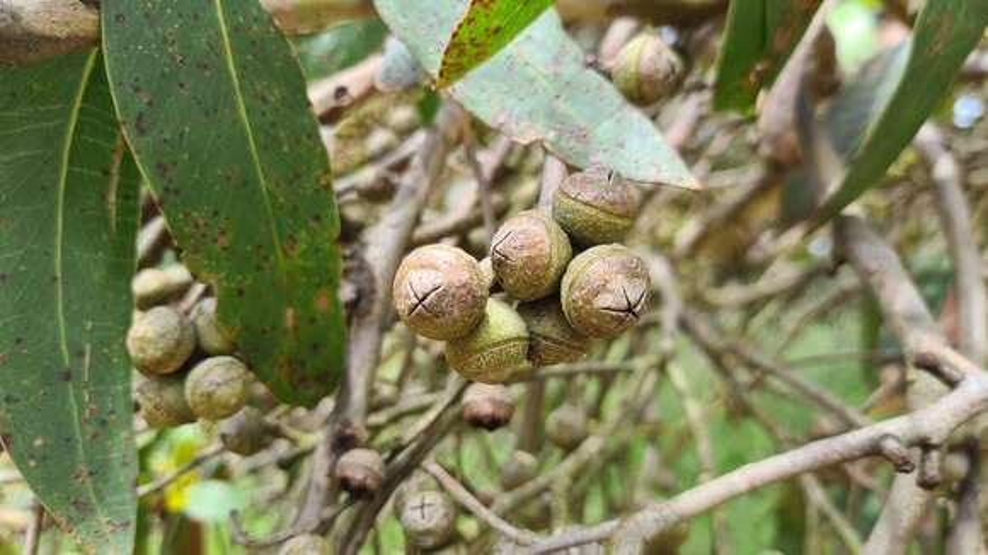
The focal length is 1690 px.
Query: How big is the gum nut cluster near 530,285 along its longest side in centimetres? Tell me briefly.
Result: 3.1 centimetres, roughly.
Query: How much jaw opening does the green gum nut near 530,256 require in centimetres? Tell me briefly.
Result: 1.1 centimetres or so.
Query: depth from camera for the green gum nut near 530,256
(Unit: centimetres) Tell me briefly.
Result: 21.5 centimetres.
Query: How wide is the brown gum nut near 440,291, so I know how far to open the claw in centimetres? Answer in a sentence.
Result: I'd say 1.2 centimetres.
